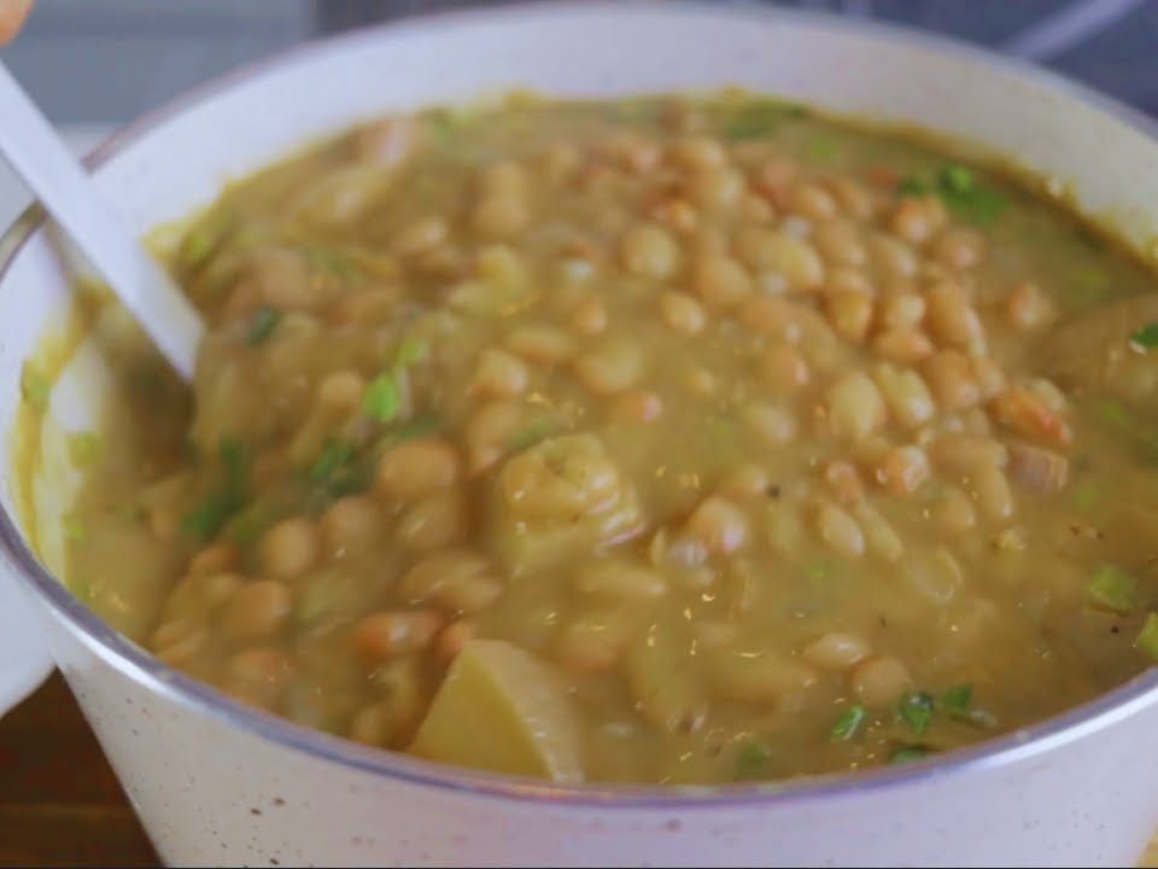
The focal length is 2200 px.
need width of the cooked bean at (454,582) approx. 0.4 in
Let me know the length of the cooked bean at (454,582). approx. 0.6 in
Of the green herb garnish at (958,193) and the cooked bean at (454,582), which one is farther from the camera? the green herb garnish
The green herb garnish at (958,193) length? approx. 0.9 in
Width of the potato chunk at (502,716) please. approx. 0.9 in
